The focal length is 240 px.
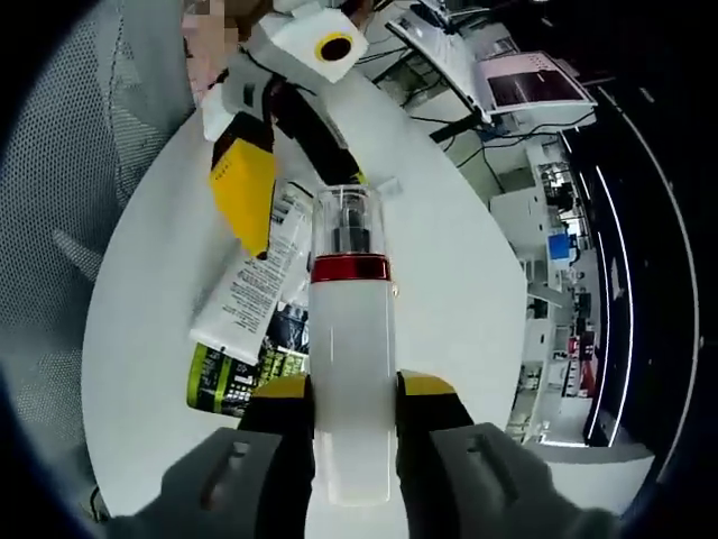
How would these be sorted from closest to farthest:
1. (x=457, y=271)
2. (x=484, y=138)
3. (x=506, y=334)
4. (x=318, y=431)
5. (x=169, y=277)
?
(x=318, y=431), (x=169, y=277), (x=457, y=271), (x=506, y=334), (x=484, y=138)

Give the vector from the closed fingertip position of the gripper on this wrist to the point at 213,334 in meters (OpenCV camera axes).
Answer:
(-0.122, -0.006, 0.028)

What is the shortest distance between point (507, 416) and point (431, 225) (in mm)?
856

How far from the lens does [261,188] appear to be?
0.282 feet

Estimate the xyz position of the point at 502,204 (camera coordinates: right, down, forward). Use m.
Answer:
(1.721, -0.769, 2.341)

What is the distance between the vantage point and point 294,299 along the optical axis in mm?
213

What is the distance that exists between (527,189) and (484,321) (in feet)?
8.431

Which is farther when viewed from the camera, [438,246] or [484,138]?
[484,138]

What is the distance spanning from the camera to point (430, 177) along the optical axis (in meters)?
0.392

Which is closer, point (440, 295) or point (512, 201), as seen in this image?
point (440, 295)

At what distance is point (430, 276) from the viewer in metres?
0.352

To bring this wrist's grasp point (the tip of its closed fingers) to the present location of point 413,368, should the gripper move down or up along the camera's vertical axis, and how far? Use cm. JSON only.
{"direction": "down", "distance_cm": 8.5}

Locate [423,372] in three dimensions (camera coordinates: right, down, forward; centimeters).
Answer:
(10.1, 15.3, 32.2)

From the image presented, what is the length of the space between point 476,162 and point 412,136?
2855 mm

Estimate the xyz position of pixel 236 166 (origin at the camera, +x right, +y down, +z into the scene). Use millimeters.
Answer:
(-48, -42, 80)

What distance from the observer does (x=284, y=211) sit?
0.187 metres

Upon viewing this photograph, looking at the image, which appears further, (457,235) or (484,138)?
(484,138)

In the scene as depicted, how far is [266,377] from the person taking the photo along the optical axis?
18.3cm

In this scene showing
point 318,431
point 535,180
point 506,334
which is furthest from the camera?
point 535,180

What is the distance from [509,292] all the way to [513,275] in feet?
0.267

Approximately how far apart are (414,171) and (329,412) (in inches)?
14.68

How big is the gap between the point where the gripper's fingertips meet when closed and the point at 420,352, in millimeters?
218

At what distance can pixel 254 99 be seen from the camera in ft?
0.307

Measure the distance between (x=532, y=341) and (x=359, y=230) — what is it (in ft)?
7.534

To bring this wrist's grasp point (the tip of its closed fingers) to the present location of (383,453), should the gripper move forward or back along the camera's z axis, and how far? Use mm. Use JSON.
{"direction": "back", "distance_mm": 48}

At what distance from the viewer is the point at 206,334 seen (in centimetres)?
15.2

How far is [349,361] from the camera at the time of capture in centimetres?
8.6
